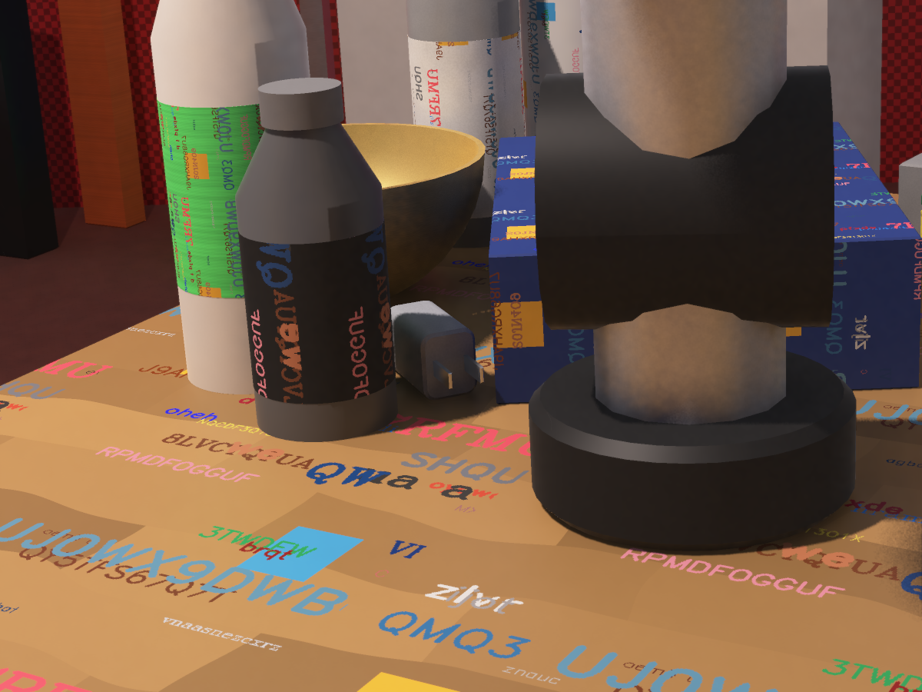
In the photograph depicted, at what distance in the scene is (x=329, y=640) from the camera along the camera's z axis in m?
0.537

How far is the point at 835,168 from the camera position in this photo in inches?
31.00

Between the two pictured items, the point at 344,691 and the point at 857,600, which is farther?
the point at 857,600

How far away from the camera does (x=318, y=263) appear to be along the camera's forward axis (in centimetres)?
66.3

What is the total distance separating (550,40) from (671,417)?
379 millimetres

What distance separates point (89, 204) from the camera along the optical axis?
13.789 feet

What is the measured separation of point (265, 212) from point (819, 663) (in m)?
0.262

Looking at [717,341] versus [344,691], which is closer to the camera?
[344,691]

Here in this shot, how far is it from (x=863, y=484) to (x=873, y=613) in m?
0.093

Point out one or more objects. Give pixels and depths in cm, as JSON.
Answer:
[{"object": "plug", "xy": [434, 350], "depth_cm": 71.2}]

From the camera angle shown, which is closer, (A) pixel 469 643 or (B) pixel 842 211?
(A) pixel 469 643

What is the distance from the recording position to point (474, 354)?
71.9 cm

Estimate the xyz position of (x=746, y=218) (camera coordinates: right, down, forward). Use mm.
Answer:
(85, -38, 552)

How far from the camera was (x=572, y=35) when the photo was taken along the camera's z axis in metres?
0.917

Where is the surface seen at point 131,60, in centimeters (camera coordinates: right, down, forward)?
(-75.2, -65.2, 425.8)

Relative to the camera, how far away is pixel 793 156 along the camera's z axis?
550 mm

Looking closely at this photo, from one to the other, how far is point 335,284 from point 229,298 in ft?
0.243

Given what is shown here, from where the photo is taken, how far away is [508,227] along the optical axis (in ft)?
2.384
